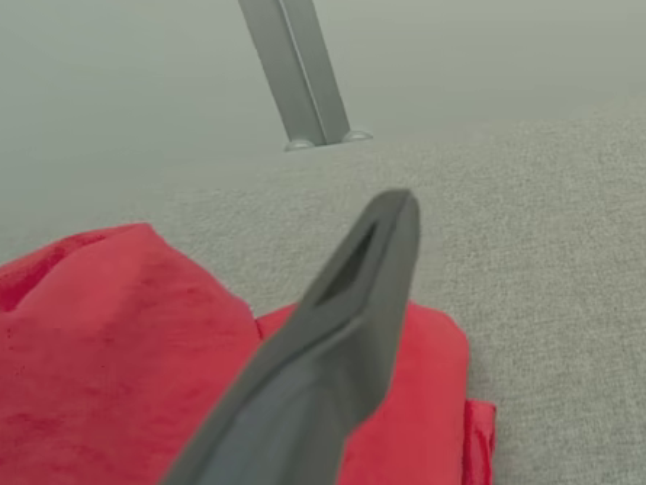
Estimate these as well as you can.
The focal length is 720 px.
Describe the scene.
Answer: A dark grey gripper finger reaches over a bunched-up piece of red fabric. The fabric rests on a light grey textured surface. A grey metal-looking bracket or post stands at the top of the view, against a pale backdrop.
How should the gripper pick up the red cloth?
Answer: Pinch a raised fold gently and lift slowly so the cloth doesn't slip or snag.
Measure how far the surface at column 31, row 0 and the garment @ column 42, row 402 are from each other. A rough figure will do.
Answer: 705 mm
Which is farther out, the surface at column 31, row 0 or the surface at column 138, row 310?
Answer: The surface at column 31, row 0
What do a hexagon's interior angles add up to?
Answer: The interior angles of a hexagon add up to 720 degrees.
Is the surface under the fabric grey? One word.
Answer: Yes
